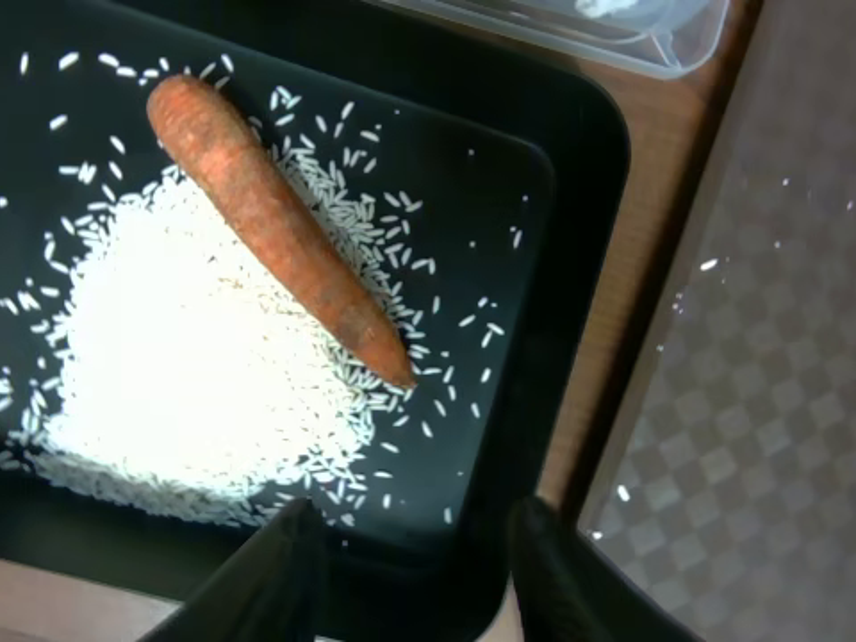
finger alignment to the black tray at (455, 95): Right: 1.6 cm, then up: 5.4 cm
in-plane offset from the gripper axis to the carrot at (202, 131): Left: 6.2 cm, then up: 4.7 cm
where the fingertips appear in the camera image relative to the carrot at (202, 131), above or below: Below
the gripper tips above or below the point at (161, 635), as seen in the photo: Above
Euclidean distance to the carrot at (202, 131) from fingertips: 13.5 cm
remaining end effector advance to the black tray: 14.5 cm
